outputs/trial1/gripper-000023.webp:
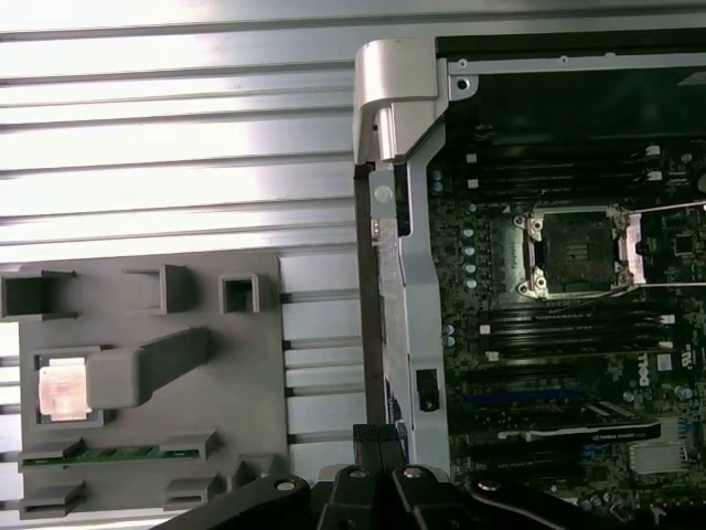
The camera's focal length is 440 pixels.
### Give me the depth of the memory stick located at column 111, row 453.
Maybe 34.8 centimetres.

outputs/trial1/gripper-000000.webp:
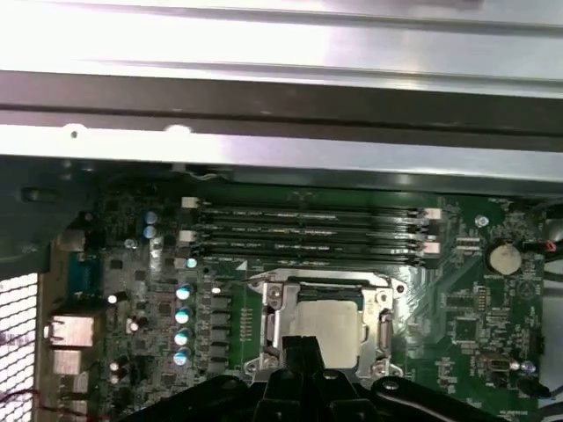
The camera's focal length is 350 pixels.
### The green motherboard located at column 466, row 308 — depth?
Somewhere near 22.7 centimetres.

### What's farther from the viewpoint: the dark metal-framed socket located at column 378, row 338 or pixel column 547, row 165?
Looks like the dark metal-framed socket located at column 378, row 338.

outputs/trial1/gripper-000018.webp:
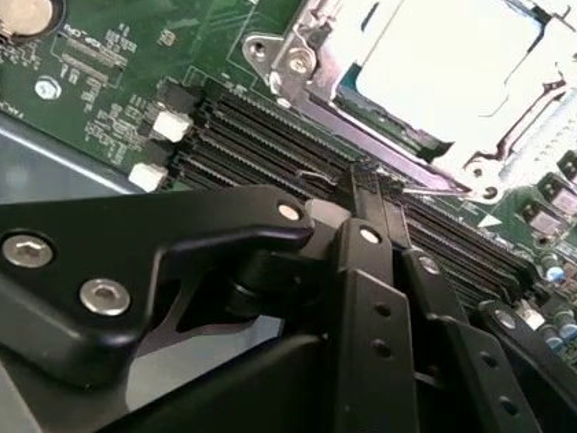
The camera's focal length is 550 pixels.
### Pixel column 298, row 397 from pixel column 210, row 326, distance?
I'd say 3.5 centimetres.

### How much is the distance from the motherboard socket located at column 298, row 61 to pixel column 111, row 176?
About 7.7 centimetres.

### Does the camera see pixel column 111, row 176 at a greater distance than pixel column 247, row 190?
yes

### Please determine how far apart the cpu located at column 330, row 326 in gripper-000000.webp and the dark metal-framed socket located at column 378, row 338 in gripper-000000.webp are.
Around 3.3 centimetres.

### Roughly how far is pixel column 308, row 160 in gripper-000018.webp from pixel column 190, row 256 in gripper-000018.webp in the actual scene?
roughly 10.2 centimetres

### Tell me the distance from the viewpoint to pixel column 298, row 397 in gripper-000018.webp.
Maybe 7.5 centimetres.

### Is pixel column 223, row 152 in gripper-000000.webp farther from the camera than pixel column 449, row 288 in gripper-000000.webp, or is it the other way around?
My answer is pixel column 449, row 288 in gripper-000000.webp.

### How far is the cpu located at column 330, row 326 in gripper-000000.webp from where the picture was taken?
It's 21.8 centimetres away.

